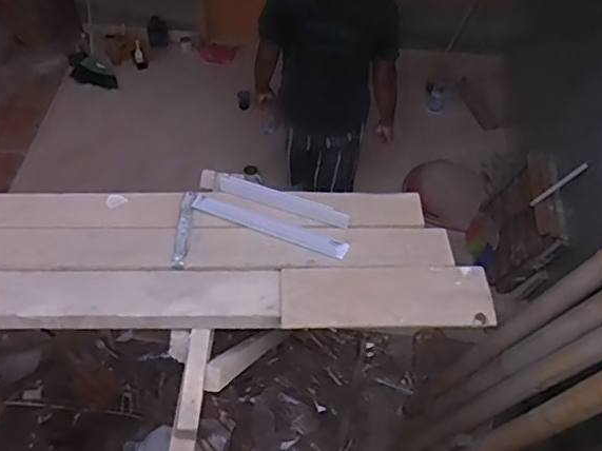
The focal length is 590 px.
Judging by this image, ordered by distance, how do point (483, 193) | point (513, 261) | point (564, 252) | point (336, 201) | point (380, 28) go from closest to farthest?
point (336, 201), point (380, 28), point (564, 252), point (513, 261), point (483, 193)

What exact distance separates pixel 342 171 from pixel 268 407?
973 millimetres

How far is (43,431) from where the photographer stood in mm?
2199

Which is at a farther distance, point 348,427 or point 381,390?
point 381,390

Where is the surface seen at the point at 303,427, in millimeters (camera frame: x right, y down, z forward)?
(7, 734, 2158)

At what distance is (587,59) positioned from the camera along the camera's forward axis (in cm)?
233.6

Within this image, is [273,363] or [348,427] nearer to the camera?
[348,427]

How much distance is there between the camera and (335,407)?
2421 mm

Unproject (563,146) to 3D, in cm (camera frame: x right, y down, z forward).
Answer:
(103.0, -30.9, 238.4)

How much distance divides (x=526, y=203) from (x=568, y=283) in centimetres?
90.0

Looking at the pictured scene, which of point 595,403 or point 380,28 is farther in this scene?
point 380,28

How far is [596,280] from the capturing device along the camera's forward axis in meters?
1.504

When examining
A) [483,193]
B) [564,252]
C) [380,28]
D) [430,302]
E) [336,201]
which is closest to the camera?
[430,302]

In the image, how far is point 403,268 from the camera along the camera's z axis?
1314 millimetres

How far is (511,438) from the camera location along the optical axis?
1631 millimetres

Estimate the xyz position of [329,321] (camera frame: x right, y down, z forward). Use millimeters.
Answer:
(58, 200, 1230)

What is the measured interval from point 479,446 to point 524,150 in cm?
134.9

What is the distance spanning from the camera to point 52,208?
54.72 inches

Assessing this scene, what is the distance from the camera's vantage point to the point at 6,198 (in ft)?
4.575

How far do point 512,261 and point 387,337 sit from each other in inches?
24.19

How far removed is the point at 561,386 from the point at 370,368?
0.984m

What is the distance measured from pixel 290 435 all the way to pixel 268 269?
104.5 cm

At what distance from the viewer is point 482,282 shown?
4.165 ft
